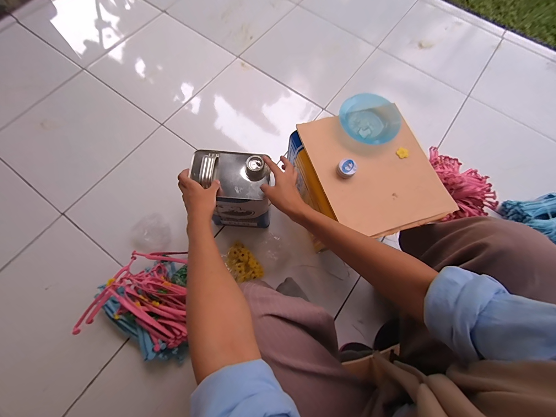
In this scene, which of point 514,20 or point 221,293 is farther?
point 514,20

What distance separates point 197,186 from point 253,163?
120mm

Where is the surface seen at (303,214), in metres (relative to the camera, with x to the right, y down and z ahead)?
(0.041, 0.009, 0.382)

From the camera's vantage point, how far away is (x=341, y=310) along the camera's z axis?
62.7cm

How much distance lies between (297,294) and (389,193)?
339mm

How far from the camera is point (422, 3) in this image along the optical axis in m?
1.004

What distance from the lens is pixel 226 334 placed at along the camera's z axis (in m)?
0.233

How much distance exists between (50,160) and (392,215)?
1.034m

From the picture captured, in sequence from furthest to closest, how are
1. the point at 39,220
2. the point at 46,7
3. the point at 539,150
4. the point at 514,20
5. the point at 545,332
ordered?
the point at 514,20
the point at 46,7
the point at 539,150
the point at 39,220
the point at 545,332

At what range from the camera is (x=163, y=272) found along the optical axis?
2.020ft

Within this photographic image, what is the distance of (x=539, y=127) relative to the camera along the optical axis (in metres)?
1.060

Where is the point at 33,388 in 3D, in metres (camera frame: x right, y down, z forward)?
(-0.568, 0.418, 0.543)

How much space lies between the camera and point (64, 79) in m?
0.776

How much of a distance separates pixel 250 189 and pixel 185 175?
129mm

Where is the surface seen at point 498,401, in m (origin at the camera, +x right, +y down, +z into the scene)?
(0.159, 0.139, 0.169)

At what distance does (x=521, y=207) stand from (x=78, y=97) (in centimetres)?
142.1

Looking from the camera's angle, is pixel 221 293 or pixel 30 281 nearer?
pixel 221 293

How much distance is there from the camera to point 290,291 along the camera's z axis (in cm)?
61.2

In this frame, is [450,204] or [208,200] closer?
[208,200]

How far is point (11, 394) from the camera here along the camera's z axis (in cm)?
53.7

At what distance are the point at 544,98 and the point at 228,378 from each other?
149.4cm

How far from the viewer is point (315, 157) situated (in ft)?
1.597

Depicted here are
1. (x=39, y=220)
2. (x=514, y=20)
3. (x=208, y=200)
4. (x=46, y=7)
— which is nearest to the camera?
(x=208, y=200)
